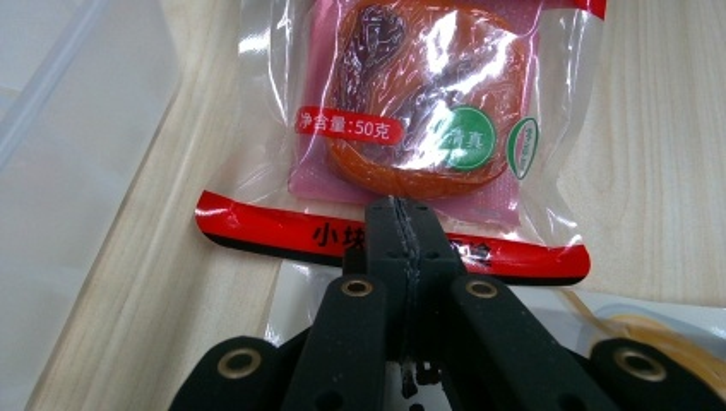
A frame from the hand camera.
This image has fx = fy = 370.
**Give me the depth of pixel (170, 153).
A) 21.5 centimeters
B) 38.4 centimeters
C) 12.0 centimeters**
C

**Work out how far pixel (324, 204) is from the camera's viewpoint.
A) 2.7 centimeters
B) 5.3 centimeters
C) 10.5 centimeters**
C

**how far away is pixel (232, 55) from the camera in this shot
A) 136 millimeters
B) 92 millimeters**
A

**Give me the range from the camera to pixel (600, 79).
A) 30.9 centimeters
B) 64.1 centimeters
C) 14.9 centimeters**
C

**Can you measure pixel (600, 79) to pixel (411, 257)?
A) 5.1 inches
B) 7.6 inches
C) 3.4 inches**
A

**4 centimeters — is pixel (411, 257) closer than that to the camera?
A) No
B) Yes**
A

